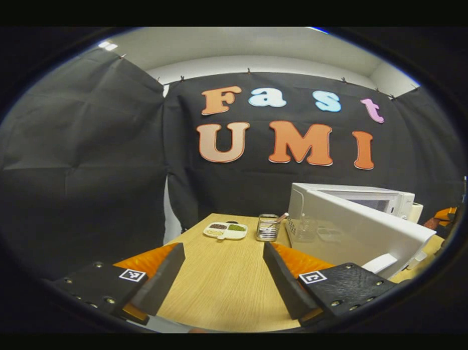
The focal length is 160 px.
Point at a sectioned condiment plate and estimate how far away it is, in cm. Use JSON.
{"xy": [221, 231], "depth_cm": 59.3}
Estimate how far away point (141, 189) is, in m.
0.849
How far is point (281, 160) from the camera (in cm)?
83.7
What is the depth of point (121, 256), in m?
0.654
